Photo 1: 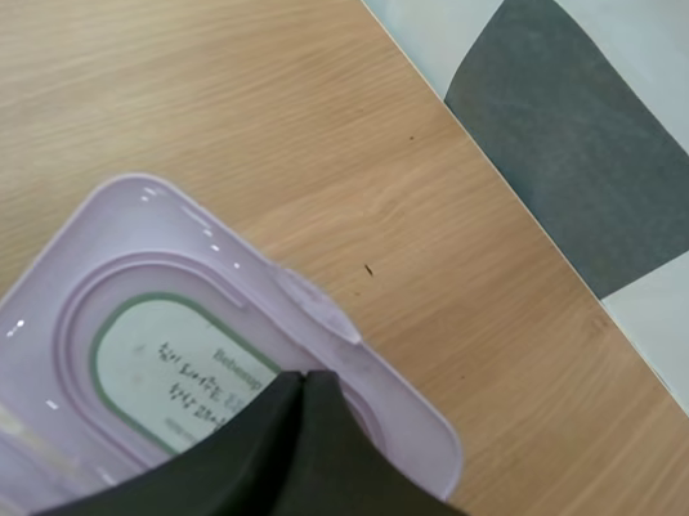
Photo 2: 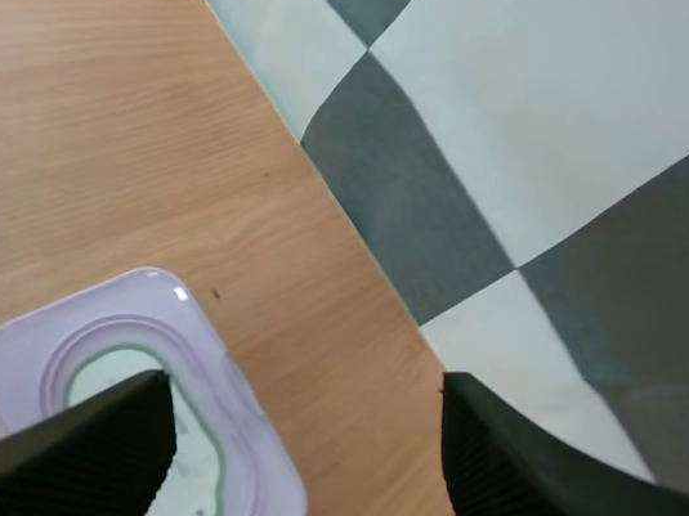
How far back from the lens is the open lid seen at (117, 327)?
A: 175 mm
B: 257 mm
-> A
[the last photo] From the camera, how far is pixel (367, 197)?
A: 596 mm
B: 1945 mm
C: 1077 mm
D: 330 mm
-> D
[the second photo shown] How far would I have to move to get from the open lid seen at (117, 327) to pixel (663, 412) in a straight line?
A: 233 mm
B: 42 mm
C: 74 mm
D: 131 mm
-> A
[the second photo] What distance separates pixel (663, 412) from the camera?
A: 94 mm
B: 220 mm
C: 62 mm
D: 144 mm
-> B
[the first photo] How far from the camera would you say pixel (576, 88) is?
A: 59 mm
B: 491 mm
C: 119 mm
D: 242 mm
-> D
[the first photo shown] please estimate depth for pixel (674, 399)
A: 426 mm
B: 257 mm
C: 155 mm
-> B
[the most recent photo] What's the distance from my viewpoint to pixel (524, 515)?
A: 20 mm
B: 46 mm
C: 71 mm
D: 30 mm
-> C
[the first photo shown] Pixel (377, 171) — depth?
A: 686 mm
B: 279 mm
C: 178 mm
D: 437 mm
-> B
